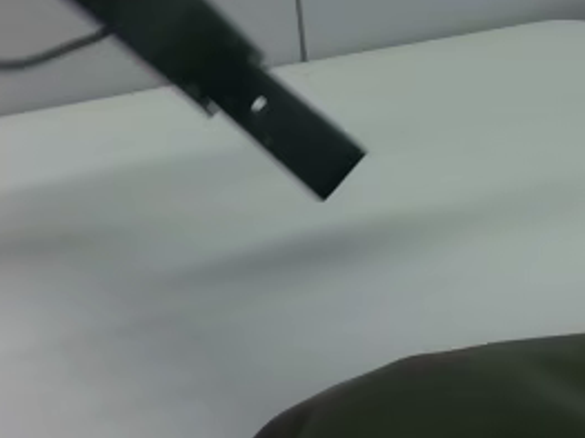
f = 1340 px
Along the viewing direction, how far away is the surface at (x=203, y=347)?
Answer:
54.5 centimeters.
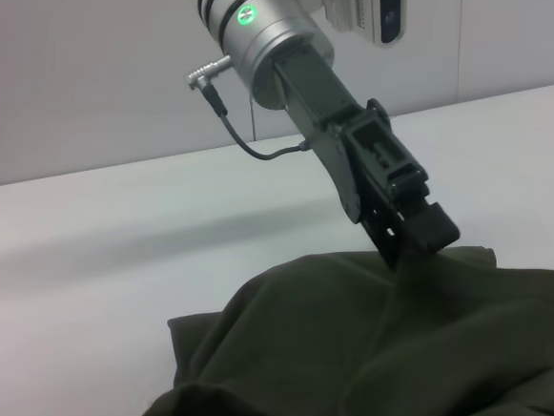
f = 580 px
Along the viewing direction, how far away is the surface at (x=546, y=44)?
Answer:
110.3 centimeters.
